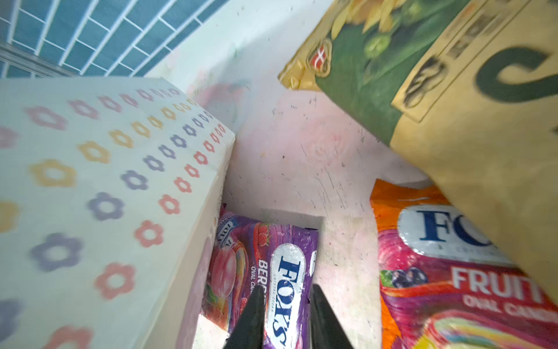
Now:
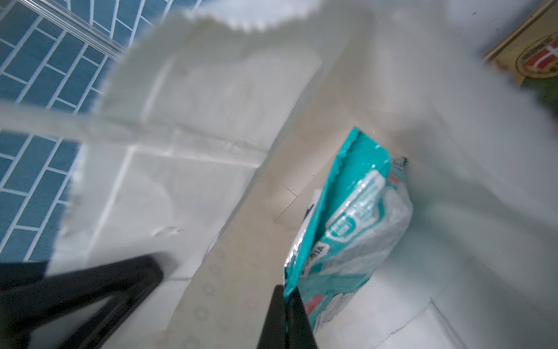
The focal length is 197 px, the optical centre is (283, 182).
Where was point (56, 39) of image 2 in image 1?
out of view
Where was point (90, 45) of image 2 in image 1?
out of view
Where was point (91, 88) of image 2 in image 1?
out of view
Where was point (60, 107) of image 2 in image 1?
out of view
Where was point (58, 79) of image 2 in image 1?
out of view
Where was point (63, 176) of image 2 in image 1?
out of view
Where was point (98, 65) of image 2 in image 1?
out of view
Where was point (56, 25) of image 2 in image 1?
out of view
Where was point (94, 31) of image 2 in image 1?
out of view
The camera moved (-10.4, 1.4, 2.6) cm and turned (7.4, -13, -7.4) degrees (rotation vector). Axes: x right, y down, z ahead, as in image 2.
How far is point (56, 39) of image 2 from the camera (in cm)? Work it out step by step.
In image 1: out of view, so can't triangulate
Estimated depth ≈ 49.5 cm
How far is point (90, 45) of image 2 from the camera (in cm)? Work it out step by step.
In image 1: out of view, so can't triangulate
Estimated depth ≈ 53.9 cm
